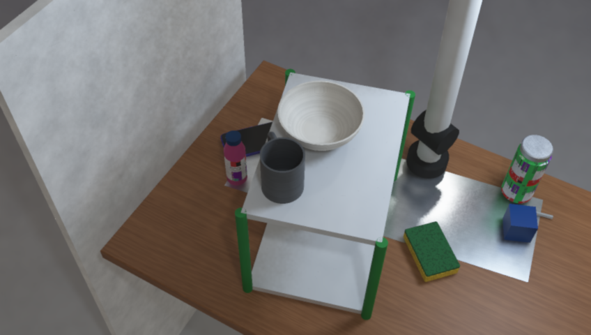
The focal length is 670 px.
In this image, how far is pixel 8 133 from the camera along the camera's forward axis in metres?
2.538

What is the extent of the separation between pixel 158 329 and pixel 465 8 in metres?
1.265

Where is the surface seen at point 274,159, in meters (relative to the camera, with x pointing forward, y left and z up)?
(1.080, 0.034, 0.013)

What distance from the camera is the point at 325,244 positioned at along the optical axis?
1.300 metres

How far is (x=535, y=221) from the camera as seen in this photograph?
129.4cm

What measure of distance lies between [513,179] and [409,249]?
25.3cm

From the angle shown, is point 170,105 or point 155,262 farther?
point 170,105

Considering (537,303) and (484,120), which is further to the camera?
(484,120)

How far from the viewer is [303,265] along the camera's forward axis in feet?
4.172

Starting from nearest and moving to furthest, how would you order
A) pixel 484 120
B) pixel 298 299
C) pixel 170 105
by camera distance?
1. pixel 298 299
2. pixel 170 105
3. pixel 484 120

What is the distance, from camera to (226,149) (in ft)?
4.356

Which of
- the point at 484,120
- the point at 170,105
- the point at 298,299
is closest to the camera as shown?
the point at 298,299

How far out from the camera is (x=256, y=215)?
41.49 inches

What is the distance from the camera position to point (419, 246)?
1286 millimetres

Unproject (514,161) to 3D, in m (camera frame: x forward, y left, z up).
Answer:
(1.315, -0.429, 0.012)

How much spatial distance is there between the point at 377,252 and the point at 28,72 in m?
0.600

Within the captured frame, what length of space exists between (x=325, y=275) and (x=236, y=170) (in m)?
0.282

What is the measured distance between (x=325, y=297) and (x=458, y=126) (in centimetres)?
152.6

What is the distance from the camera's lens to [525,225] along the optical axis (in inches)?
50.75

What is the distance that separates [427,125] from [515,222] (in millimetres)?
250

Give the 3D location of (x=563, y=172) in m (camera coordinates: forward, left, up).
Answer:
(2.457, -0.979, -0.019)

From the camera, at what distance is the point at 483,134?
8.418 feet
